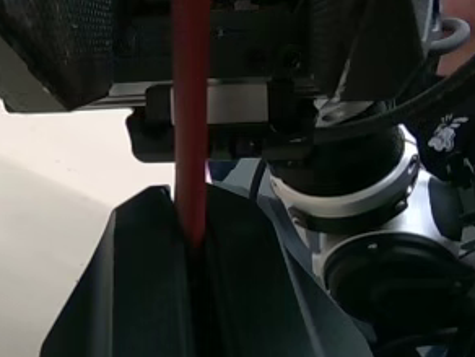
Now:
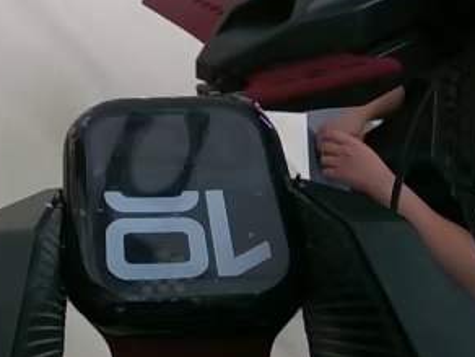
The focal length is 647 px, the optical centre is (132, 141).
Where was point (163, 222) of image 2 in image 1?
out of view
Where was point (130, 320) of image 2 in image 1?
on the gripper
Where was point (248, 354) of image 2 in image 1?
on the gripper
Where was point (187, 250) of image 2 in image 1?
out of view
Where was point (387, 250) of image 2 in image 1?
on the gripper
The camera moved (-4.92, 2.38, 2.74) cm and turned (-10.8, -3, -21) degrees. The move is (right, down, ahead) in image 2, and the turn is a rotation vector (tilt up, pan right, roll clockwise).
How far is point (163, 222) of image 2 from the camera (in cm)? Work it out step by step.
Match in image 1: out of view, so can't triangulate
Depth ≈ 9.1 cm
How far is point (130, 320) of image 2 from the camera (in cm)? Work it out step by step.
Match in image 1: it moves with the camera, so can't triangulate
Depth ≈ 8.4 cm
